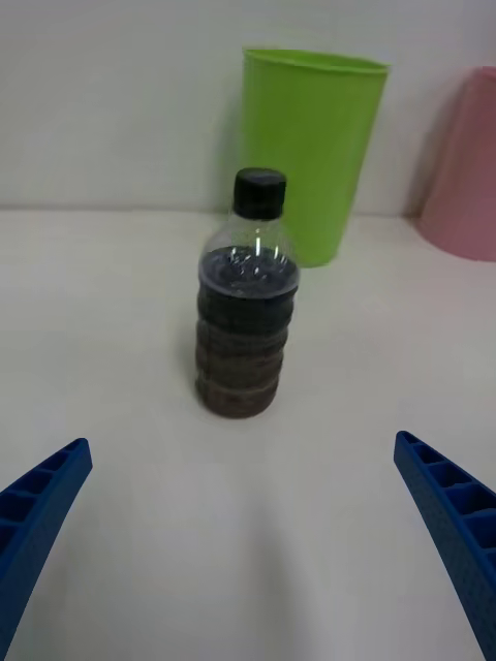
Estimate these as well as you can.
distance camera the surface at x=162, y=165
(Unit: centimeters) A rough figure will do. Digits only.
57
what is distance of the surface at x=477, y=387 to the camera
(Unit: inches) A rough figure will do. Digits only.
14
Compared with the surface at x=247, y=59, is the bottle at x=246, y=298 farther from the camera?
no
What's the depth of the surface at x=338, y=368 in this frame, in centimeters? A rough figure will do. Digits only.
37
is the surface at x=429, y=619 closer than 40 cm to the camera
yes
